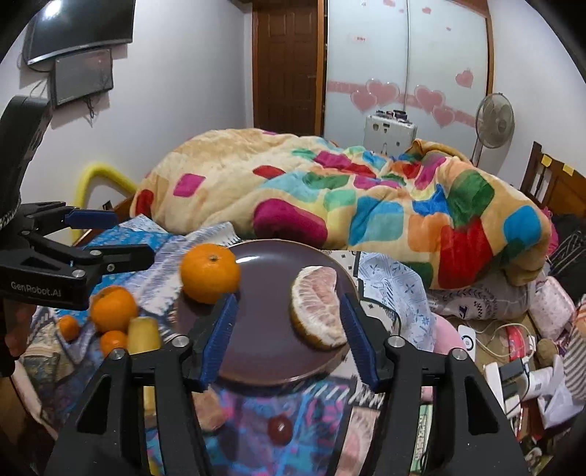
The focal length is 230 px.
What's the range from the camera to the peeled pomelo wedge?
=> 205 millimetres
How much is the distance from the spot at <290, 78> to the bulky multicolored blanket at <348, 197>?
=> 2342 millimetres
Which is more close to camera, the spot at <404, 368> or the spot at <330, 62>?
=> The spot at <404, 368>
